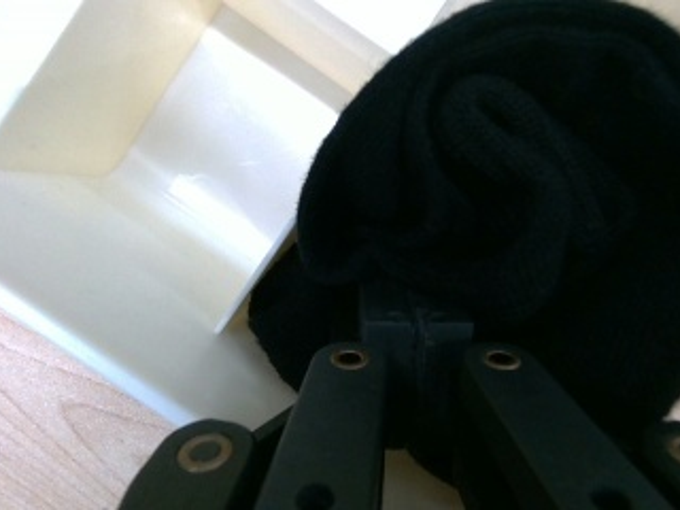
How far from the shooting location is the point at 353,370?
2.76 inches

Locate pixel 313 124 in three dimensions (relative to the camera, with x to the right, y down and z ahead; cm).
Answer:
(-0.8, -3.8, 13.5)

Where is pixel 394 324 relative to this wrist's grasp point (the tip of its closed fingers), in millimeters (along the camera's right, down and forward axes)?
(-3, 6, -32)

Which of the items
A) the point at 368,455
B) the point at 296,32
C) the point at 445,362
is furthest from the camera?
the point at 296,32

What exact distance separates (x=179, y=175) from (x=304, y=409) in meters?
0.10

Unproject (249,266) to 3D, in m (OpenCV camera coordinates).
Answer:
(-0.027, 0.003, 0.139)

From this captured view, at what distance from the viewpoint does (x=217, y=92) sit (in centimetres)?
13.6

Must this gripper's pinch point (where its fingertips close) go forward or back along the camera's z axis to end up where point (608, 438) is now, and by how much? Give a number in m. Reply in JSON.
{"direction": "back", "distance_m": 0.054}

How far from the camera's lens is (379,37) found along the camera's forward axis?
13.2 cm

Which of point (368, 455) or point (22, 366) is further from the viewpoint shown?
point (22, 366)

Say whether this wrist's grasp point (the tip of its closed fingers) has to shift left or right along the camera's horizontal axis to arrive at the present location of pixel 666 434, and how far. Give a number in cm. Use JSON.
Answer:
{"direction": "right", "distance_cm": 2.8}

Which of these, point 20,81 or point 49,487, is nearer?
point 20,81

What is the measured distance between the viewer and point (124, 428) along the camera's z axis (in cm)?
14.5

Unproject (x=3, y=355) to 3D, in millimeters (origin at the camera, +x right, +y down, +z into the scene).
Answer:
(-103, 31, 144)

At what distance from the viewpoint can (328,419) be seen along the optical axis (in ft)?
0.19

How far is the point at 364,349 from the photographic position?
0.08 m

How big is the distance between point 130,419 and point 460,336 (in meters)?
0.11

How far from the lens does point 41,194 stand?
0.346 feet

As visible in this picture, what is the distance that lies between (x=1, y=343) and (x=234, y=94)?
0.10m

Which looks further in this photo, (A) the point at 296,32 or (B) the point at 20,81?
(A) the point at 296,32

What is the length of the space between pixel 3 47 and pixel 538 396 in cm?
16.6

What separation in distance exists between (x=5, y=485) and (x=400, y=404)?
14.1cm

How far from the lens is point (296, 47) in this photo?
13.3 centimetres

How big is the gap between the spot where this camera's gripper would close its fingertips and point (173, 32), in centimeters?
8.7

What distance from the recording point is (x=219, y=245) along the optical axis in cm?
13.9

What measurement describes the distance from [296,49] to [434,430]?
108mm

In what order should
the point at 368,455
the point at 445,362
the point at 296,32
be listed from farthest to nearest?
the point at 296,32, the point at 445,362, the point at 368,455
